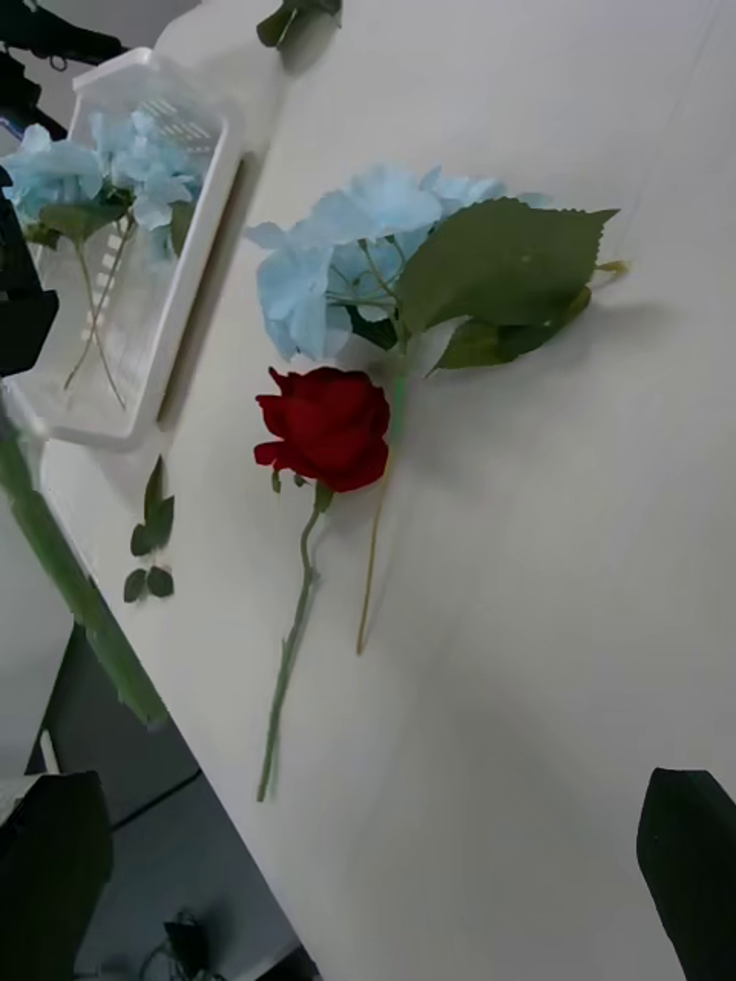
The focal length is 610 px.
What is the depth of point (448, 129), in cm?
39.4
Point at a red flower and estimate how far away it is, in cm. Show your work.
Position in the image: (338, 431)
Edge pixels: (269, 427), (386, 431)
Span in the image = √((386 − 269)² + (431 − 427)²) = 117 px
Actual span ≈ 7.4 cm
Depth = focal length × actual span / span in the image = 610 × 7.4 / 117 = 38.6 cm
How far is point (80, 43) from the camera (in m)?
0.94
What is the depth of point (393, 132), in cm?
43.8
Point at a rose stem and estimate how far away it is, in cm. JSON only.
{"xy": [290, 649], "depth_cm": 43.4}
